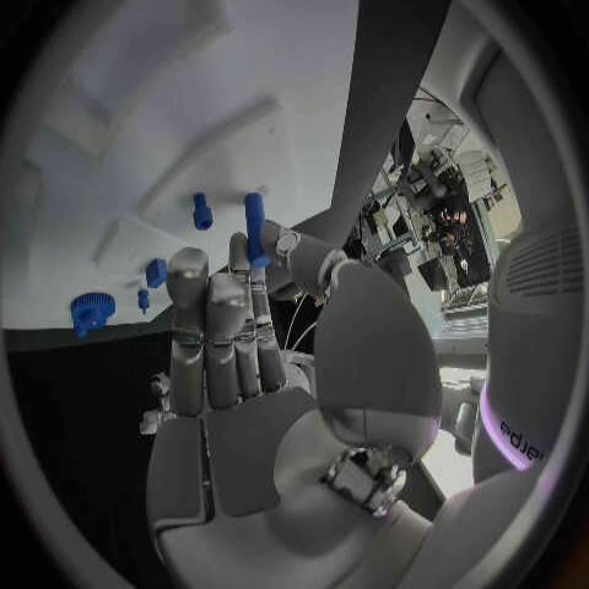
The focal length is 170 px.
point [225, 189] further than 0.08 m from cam yes
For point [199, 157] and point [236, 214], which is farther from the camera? point [236, 214]
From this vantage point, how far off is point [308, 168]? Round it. about 0.13 m
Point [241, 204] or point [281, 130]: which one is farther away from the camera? point [241, 204]
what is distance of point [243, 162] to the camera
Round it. about 0.10 m
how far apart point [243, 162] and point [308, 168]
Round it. about 0.07 m
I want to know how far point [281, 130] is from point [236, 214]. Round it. about 0.08 m
